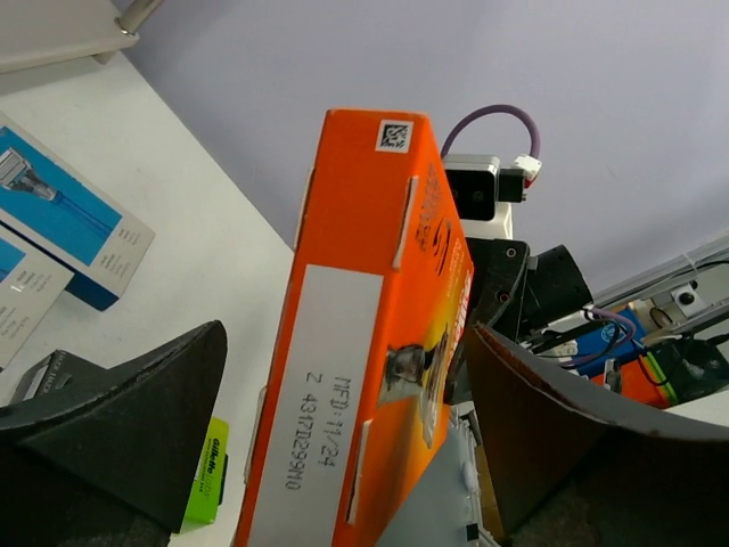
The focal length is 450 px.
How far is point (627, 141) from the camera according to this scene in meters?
0.754

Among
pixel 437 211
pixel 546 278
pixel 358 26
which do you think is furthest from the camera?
pixel 358 26

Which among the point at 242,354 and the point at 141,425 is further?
the point at 242,354

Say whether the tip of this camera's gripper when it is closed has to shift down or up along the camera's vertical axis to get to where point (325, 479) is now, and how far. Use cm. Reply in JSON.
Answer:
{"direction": "down", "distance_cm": 2.4}

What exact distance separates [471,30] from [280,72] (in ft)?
1.042

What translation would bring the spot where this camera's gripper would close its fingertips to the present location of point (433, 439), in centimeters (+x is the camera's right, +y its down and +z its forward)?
(3.5, 5.1, 4.0)

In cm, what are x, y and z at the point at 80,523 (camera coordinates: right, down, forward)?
(-4.6, 4.0, 7.3)

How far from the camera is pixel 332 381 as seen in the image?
0.306 ft

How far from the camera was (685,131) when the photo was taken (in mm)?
735

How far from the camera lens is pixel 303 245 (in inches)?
3.87

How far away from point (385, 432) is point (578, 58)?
0.781 m

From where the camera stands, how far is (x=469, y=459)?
1.072 metres

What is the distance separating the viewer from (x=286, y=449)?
0.304 ft

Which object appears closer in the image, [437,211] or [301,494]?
[301,494]

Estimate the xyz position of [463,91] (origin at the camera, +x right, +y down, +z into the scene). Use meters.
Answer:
(0.168, -0.312, 0.744)

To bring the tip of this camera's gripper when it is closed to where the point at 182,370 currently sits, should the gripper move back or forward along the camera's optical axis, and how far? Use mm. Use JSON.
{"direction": "back", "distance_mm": 36}

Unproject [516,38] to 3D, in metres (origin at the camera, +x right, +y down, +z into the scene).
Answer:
(0.241, -0.375, 0.693)

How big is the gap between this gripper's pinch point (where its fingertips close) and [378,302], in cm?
5.8

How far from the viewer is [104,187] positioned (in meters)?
0.545

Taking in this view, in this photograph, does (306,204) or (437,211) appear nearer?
(306,204)

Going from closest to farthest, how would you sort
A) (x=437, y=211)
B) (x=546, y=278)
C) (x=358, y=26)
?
(x=437, y=211) → (x=546, y=278) → (x=358, y=26)

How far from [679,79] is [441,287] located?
788mm

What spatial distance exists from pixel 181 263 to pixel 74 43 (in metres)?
0.287

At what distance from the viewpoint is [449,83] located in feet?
2.427

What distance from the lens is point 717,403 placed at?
212.2 centimetres

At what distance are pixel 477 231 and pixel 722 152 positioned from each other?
69.8 centimetres

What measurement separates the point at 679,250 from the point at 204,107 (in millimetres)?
927
